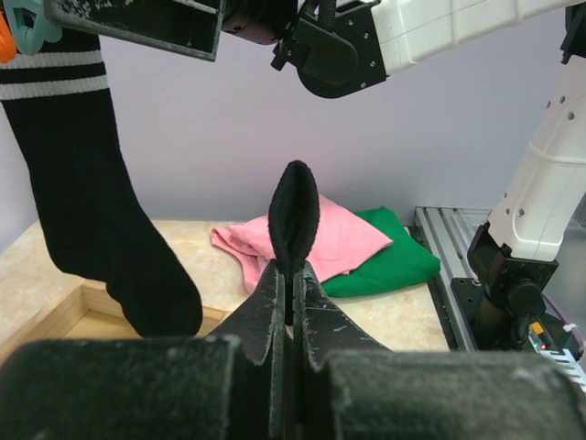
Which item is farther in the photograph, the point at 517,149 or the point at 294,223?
the point at 517,149

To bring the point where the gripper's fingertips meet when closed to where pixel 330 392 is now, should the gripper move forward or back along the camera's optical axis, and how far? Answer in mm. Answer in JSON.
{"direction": "back", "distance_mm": 116}

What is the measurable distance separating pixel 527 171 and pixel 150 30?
0.377m

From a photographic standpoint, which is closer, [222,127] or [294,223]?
[294,223]

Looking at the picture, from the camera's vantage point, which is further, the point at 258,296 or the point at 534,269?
the point at 534,269

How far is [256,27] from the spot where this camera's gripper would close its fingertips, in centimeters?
20.9

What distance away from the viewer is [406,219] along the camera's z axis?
0.802m

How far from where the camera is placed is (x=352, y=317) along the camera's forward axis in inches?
21.56

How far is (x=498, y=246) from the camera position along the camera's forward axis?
0.437 m

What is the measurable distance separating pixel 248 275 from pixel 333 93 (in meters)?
0.359

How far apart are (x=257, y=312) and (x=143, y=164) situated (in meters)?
0.747

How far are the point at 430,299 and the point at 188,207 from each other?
1.648 ft

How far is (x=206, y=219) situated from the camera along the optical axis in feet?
2.716

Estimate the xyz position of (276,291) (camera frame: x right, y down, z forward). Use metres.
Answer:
(-0.005, 0.020, 0.110)

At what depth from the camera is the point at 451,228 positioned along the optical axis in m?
0.724

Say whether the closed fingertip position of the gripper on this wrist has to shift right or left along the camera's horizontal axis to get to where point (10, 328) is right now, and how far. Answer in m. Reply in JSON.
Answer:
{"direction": "left", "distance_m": 0.381}

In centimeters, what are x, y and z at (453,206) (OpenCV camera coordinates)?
(31.8, -2.6, 78.5)

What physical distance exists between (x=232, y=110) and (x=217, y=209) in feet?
0.688

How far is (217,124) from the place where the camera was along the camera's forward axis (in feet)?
2.373

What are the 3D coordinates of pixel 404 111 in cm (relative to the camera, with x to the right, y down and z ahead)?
(19.5, -19.0, 69.4)

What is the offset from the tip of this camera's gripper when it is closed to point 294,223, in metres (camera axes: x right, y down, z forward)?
(0.002, -0.018, 0.006)

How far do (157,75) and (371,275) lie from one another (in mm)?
493

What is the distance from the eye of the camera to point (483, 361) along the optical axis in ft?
0.108

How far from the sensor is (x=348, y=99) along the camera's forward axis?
27.10 inches

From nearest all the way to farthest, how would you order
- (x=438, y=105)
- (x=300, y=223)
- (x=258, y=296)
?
(x=258, y=296), (x=300, y=223), (x=438, y=105)

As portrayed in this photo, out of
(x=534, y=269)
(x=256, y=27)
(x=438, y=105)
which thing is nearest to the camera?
(x=256, y=27)

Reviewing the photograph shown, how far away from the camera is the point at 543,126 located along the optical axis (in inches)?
15.08
